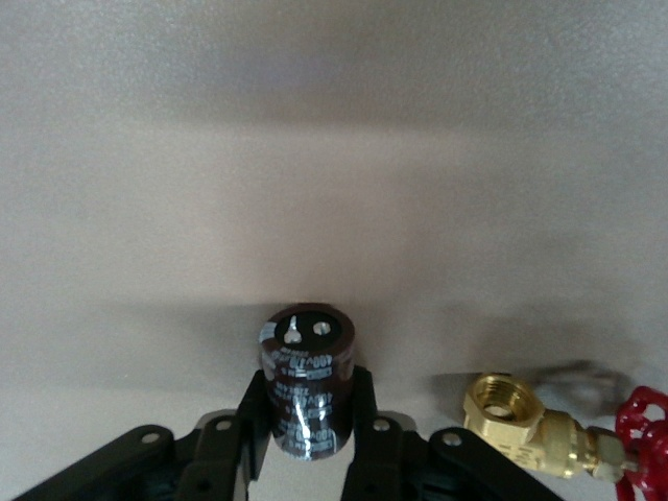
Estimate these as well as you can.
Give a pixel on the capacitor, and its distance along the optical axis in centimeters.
(306, 378), 12.1 centimetres
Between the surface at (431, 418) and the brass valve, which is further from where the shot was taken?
the surface at (431, 418)
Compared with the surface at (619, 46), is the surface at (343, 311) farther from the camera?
yes
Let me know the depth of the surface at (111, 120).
11.4 centimetres
